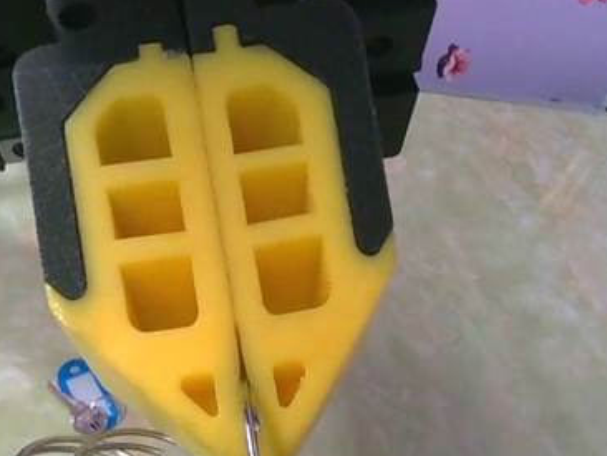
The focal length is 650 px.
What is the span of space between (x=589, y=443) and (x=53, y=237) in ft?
1.33

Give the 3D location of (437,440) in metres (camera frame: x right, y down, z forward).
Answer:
(0.079, 0.126, 0.383)

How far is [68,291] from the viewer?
3.50 inches

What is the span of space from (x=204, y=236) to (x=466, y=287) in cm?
41.5

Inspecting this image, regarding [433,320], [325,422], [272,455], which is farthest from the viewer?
[433,320]

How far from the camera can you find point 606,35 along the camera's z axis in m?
0.77

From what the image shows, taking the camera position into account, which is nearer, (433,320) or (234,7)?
(234,7)

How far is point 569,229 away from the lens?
1.858 ft

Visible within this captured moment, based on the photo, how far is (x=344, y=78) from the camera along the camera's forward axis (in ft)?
0.33

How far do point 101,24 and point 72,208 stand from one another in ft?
0.10

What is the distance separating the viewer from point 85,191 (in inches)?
3.60

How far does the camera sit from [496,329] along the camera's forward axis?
18.10 inches

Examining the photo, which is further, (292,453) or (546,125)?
(546,125)

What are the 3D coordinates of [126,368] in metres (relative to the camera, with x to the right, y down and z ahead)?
(-0.025, 0.020, 0.089)

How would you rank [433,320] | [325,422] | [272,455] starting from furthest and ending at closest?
[433,320] → [325,422] → [272,455]

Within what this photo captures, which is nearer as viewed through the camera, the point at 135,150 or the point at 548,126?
the point at 135,150

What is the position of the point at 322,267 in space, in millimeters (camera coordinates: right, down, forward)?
(3, 6, 98)

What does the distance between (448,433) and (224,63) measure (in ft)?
1.11

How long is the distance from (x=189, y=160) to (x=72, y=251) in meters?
0.02

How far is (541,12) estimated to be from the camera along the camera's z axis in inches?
28.97

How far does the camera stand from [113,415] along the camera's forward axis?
337 mm

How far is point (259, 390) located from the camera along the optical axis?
3.58 inches

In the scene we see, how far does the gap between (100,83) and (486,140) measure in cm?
58.3
